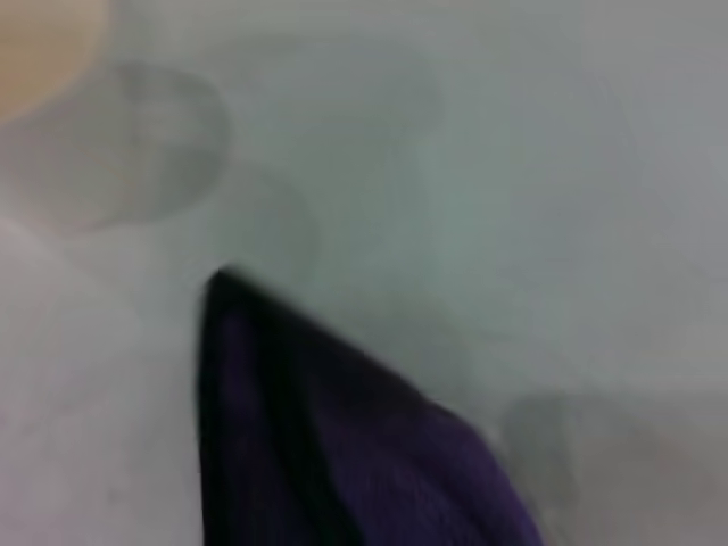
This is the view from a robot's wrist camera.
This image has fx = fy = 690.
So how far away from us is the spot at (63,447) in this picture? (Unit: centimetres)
That's 21.1 centimetres.
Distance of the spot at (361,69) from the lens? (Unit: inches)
Looks like 10.8 inches.
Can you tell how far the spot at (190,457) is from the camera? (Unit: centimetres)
21.3 centimetres, roughly.
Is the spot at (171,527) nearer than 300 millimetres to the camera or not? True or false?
True.
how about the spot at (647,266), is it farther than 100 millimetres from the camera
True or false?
True.
